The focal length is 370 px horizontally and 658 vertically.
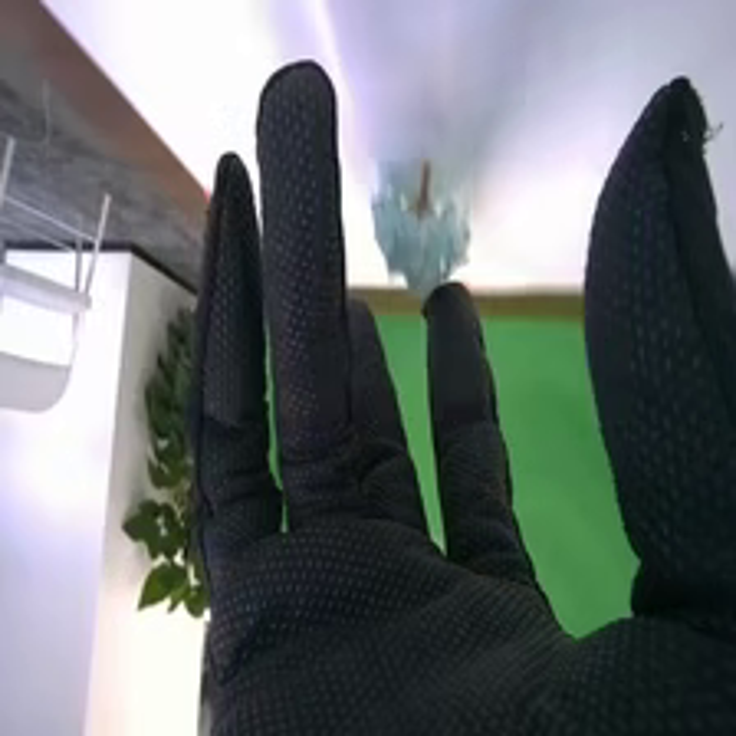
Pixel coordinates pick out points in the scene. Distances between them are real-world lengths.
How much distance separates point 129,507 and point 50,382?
64.4 centimetres

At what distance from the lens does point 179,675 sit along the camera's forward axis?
9.513ft

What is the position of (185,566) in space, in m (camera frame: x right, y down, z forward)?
(-1.316, 0.802, 2.612)

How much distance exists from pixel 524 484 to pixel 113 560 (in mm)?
2490

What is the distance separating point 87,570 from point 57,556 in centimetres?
20.5

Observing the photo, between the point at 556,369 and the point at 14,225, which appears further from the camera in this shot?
the point at 14,225

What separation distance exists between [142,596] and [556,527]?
8.416 feet

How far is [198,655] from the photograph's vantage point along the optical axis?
311.4 centimetres

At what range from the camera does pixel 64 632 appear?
2231mm

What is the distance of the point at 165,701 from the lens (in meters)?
2.766

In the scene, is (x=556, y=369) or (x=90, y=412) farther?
(x=90, y=412)

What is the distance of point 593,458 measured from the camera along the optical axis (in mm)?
1018

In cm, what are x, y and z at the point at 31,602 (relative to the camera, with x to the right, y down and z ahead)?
(-209.3, 82.2, 226.7)

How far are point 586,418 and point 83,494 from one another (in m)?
2.747

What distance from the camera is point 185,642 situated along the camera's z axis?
295.4 cm

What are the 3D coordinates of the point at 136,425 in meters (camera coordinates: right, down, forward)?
(-1.574, 0.226, 2.467)

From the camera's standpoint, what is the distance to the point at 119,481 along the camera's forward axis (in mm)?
2370

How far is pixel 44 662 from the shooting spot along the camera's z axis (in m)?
2.224

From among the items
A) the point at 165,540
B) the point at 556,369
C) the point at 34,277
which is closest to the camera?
the point at 556,369

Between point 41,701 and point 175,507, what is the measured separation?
2.984ft

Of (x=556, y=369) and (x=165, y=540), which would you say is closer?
(x=556, y=369)

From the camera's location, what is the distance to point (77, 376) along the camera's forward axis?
2.379 meters

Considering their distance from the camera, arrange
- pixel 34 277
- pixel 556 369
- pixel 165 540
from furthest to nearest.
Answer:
1. pixel 165 540
2. pixel 34 277
3. pixel 556 369
